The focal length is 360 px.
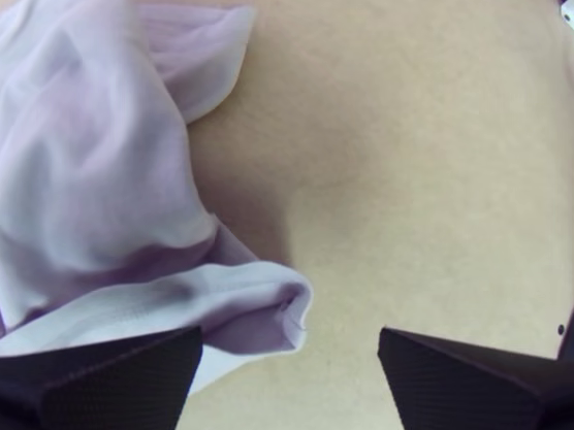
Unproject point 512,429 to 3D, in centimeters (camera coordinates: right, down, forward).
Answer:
(3.9, 3.6, 4.4)

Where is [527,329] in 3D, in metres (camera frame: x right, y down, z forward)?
(0.146, 0.067, 0.172)

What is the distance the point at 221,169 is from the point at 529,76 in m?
0.233

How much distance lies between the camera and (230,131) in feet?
0.562

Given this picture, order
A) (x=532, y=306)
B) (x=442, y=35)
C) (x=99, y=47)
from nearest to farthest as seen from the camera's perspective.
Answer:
(x=99, y=47) < (x=532, y=306) < (x=442, y=35)

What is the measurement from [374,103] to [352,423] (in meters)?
0.167

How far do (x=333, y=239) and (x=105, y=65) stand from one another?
12.3 centimetres

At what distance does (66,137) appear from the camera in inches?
3.86

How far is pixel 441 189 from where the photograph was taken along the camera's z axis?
0.180 metres

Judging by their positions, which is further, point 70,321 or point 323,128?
point 323,128

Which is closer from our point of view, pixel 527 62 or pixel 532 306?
pixel 532 306

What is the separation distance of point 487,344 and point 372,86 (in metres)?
0.159

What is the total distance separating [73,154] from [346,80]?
14.2 centimetres

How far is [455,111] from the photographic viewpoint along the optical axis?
19.1 centimetres

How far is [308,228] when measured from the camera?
16.7 centimetres

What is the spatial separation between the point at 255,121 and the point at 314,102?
0.106ft

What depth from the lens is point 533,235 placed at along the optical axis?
18.3cm

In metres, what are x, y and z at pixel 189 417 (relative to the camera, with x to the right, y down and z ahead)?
(-0.047, 0.095, 0.144)

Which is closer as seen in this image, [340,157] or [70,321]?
[70,321]

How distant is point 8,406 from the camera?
0.036 meters

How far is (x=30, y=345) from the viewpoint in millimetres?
97

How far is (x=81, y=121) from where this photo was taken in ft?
0.327

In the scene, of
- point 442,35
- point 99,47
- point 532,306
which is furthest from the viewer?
point 442,35
